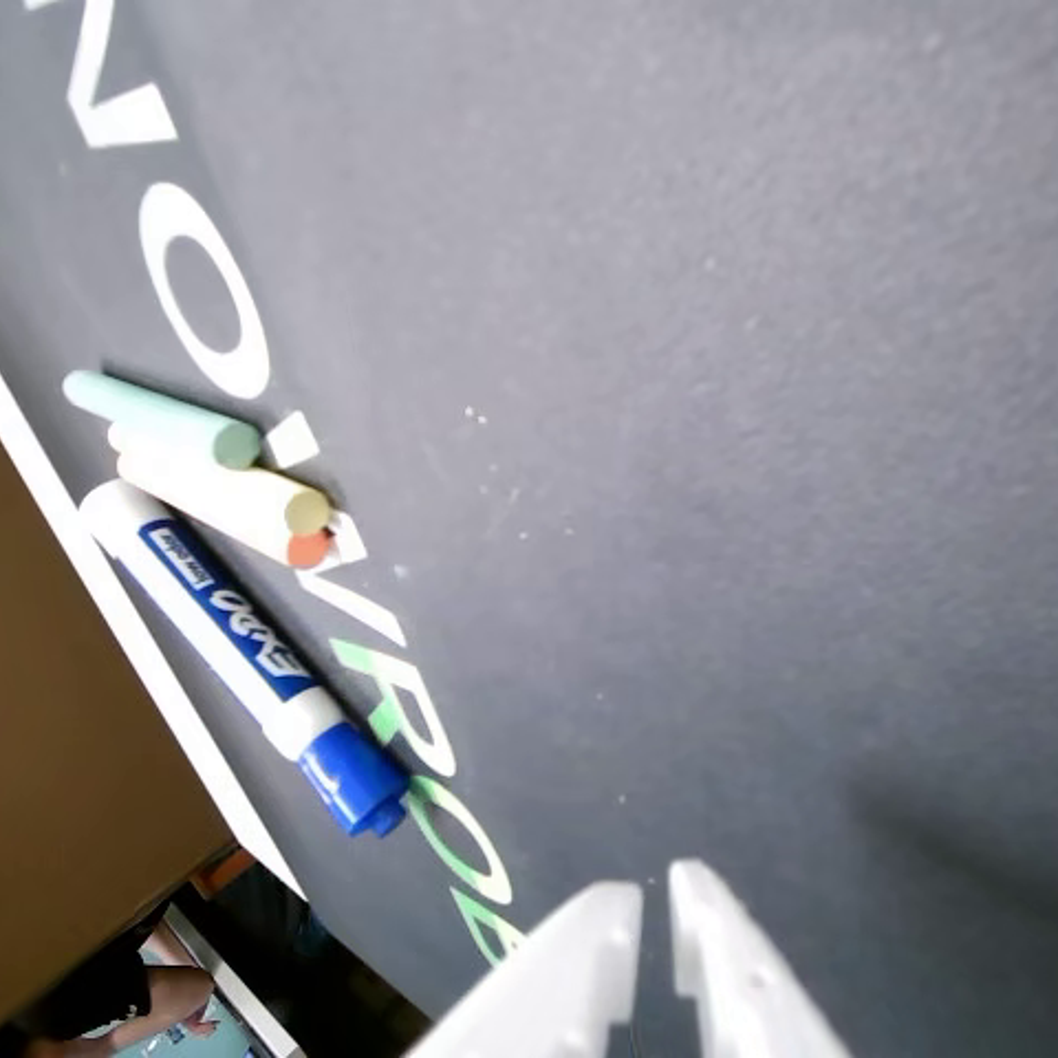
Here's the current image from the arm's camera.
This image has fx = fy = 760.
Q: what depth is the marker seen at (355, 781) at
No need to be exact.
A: 18 centimeters
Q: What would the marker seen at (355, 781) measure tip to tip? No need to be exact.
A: 12 centimeters
